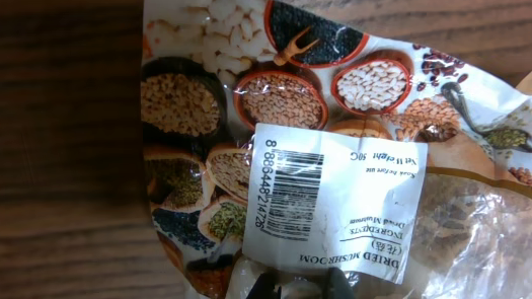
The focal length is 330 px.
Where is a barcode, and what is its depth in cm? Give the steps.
Pixel: (291, 190)
Opposite edges: (288, 238), (298, 152)
Size in pixels = sqrt((298 - 288)^2 + (238 - 152)^2) = 87 px
Actual size ≈ 2.2 cm
Depth = focal length * actual size / size in pixels = 330 * 2.2 / 87 = 8.3 cm
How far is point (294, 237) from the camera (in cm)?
8.4
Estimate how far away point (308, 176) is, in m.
0.080
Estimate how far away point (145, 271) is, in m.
0.106
